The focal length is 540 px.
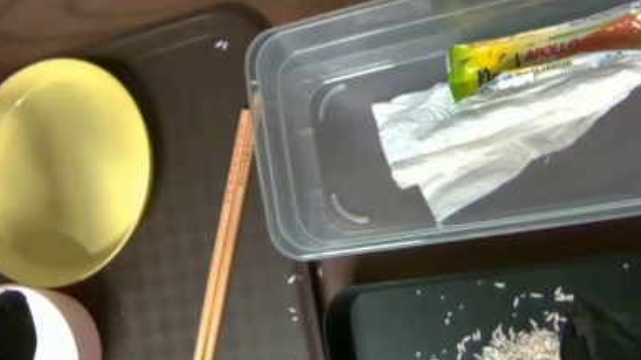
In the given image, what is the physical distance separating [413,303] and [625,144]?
0.169 m

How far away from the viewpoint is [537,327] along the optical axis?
1.160 feet

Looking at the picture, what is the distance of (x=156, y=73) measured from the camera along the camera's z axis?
1.409ft

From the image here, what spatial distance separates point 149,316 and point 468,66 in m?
0.297

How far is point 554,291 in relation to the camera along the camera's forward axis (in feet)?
1.157

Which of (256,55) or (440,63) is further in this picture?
(440,63)

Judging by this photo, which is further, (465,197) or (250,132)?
(250,132)

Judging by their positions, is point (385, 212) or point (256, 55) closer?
point (256, 55)

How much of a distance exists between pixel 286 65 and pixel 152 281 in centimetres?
20.5

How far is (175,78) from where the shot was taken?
424 millimetres

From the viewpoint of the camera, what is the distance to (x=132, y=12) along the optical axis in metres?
0.440

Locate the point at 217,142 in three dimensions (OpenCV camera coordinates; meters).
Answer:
(-0.081, -0.029, 0.412)

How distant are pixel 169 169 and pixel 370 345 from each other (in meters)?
0.201

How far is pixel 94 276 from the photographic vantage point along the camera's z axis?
16.84 inches

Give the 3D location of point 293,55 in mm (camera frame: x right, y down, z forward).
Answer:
(-17, -77, 325)

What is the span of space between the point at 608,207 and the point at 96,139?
1.247ft

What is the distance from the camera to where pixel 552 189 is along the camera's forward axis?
35.4 centimetres

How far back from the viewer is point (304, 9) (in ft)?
1.330

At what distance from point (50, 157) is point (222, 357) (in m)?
0.222

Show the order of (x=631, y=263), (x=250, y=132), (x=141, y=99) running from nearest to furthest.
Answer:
(x=631, y=263) → (x=250, y=132) → (x=141, y=99)

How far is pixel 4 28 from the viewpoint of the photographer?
470 millimetres

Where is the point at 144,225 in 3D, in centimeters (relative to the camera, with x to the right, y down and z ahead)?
(-14.0, 3.6, 42.1)

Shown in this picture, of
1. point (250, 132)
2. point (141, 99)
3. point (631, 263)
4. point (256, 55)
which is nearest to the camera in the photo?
point (256, 55)
